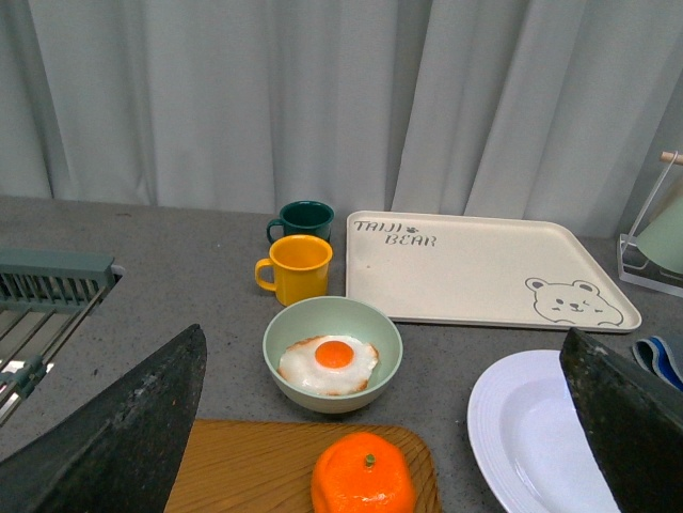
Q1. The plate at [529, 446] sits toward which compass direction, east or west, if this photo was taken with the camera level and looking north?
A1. east

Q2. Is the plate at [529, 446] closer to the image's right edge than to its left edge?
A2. yes

